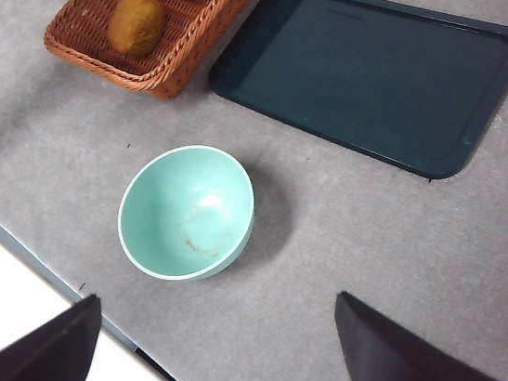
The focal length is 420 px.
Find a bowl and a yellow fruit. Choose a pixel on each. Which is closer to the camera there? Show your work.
Bowl: at (187, 207), depth ≈ 40.8 cm
Yellow fruit: at (137, 20), depth ≈ 45.3 cm
Depths: 40.8 < 45.3
Closer: bowl
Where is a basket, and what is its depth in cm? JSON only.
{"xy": [75, 35], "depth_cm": 50.3}
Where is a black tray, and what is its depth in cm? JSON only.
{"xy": [401, 84], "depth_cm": 38.7}
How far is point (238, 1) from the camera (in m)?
0.461
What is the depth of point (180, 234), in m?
0.400
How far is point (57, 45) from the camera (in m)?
0.468
